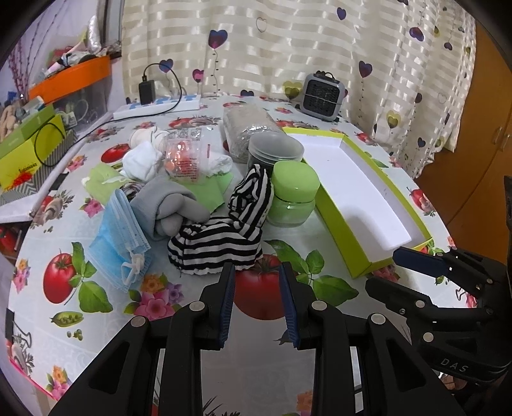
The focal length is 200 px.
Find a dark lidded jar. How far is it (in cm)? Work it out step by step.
Position in the image: (275, 150)
Endpoints: (248, 153), (303, 154)
Span in pixels = √((303 - 248)² + (154 - 153)²) = 55 px
Physical span ≈ 6.5 cm
Distance = focal length · physical span / span in pixels = 200 · 6.5 / 55 = 23.6 cm
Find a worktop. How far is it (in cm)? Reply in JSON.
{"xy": [365, 300], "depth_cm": 17.0}
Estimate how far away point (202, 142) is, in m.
0.239
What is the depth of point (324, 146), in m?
0.372
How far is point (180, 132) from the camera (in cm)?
23.2
